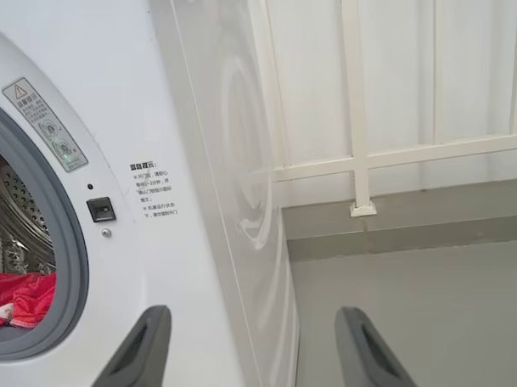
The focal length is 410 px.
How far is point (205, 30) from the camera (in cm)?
38.8
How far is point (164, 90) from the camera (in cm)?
29.9
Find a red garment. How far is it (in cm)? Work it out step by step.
Location: (4, 299)
Edge pixels: (6, 323), (8, 274)
Apparent size = √((8 − 6)² + (323 − 274)²) = 49 px
Real size ≈ 6.7 cm
Depth = focal length × real size / apparent size = 410 × 6.7 / 49 = 56.1 cm
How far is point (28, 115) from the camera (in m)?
0.343
